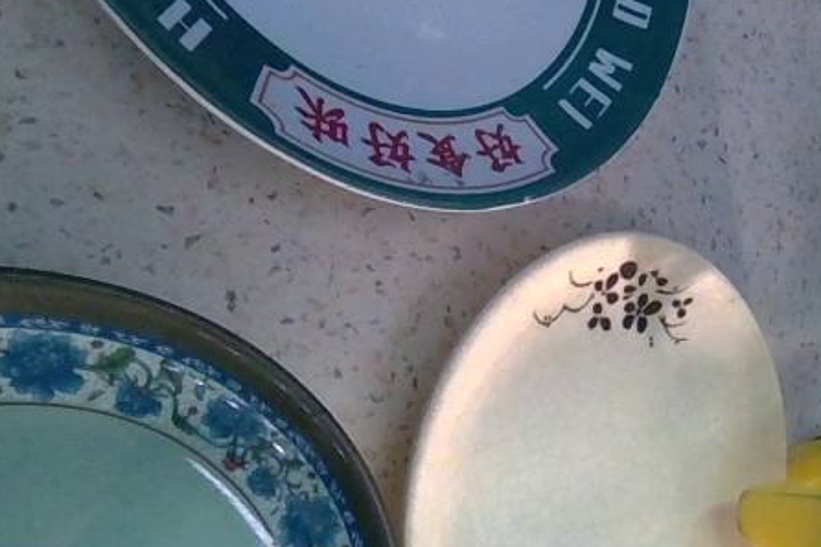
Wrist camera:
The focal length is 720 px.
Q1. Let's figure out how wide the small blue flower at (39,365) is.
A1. 0.013 m

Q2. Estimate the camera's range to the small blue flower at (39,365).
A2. 0.120 m

